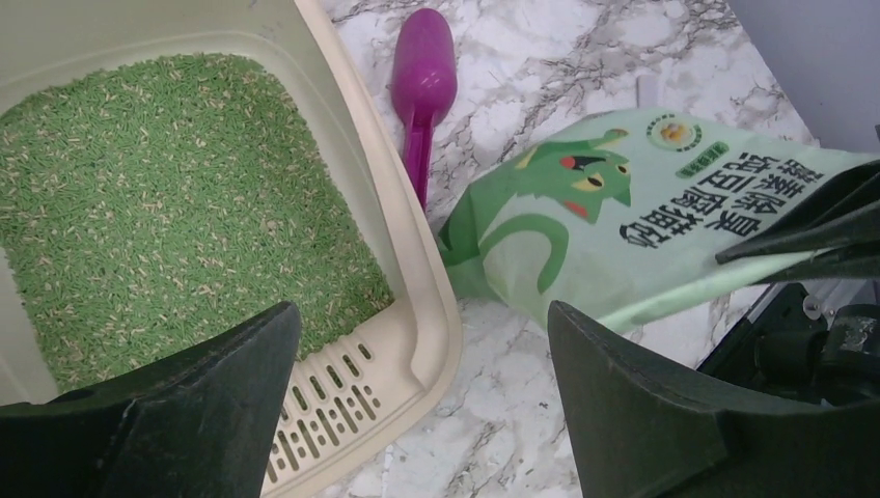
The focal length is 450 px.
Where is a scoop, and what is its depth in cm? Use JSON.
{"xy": [422, 73], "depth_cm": 38.8}
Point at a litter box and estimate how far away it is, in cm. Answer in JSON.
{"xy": [367, 384], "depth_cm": 28.7}
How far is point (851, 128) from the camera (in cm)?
58.1
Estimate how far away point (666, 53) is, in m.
0.528
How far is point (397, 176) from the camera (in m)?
0.274
